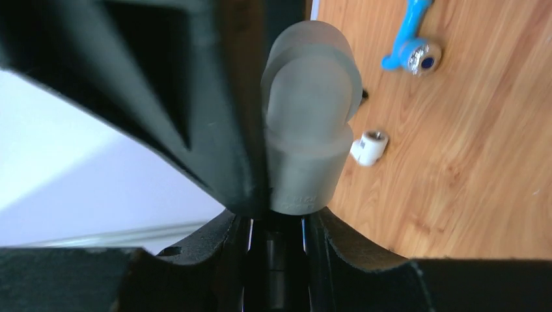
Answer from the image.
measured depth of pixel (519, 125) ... 24.7 cm
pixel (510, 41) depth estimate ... 24.9 cm
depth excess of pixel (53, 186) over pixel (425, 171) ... 31.1 cm
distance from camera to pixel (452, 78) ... 30.7 cm
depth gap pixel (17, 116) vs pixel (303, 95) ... 49.0 cm
